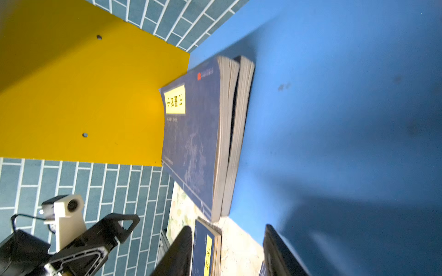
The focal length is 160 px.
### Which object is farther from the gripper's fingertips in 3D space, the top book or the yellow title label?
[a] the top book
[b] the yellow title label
[b] the yellow title label

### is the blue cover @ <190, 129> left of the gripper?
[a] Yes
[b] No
[a] Yes

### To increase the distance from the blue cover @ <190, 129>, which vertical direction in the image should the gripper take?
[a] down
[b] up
[a] down

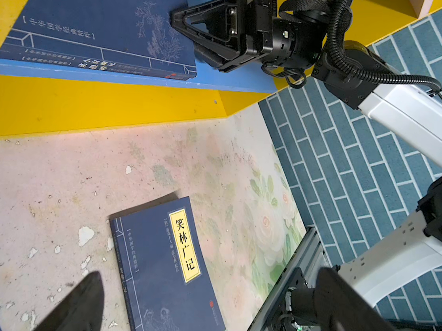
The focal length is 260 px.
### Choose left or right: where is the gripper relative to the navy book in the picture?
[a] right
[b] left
[a] right

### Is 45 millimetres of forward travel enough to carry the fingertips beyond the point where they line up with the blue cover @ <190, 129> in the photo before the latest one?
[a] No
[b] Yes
[a] No

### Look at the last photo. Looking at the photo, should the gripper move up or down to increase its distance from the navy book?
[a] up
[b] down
[a] up

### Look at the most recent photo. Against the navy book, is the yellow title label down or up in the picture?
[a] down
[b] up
[b] up

